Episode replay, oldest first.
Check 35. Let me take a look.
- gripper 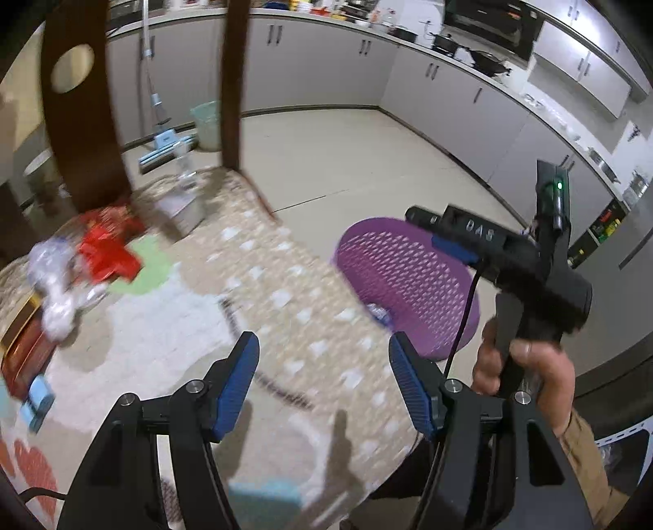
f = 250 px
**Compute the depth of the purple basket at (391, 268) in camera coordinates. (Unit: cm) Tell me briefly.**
Close to 41.9 centimeters.

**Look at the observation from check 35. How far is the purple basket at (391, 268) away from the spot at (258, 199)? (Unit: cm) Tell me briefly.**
I'd say 25.0 centimeters.

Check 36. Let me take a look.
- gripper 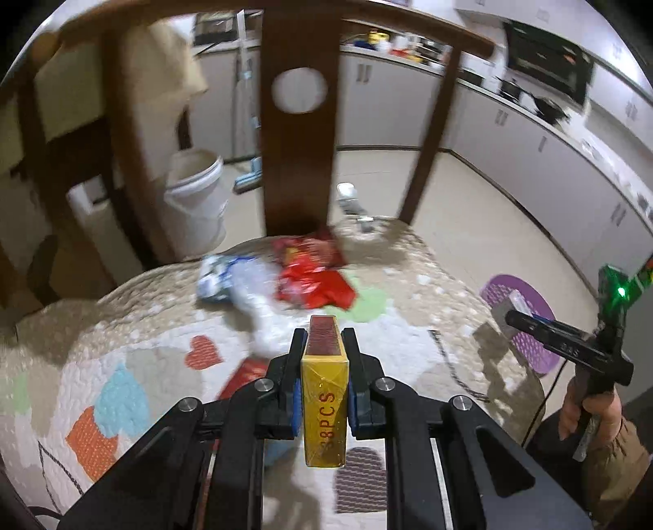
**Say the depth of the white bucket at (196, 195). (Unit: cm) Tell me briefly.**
Approximately 69.8 centimeters.

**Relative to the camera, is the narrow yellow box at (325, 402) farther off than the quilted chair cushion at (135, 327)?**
No

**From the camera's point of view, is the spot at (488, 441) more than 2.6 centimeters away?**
Yes

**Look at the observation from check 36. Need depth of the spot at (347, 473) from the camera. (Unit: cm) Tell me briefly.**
Roughly 17.2 centimeters from the viewpoint.

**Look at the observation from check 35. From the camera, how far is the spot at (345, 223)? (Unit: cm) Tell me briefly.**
Its depth is about 94.7 centimeters.

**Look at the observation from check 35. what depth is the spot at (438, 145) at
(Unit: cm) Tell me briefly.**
I'd say 169.2 centimeters.

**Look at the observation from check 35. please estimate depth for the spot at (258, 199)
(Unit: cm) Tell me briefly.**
I'd say 28.5 centimeters.

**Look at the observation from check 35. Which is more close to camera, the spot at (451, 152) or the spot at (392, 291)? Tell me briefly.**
Closer: the spot at (392, 291)

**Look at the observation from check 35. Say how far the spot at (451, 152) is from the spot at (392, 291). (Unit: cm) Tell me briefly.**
~176.2 centimeters

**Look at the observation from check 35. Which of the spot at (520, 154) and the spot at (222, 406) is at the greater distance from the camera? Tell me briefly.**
The spot at (520, 154) is further away.

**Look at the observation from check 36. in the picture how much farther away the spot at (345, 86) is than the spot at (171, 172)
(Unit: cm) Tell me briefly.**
47.1 centimeters behind.

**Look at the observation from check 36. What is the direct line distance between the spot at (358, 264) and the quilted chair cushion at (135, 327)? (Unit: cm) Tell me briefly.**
Approximately 31.5 centimeters.

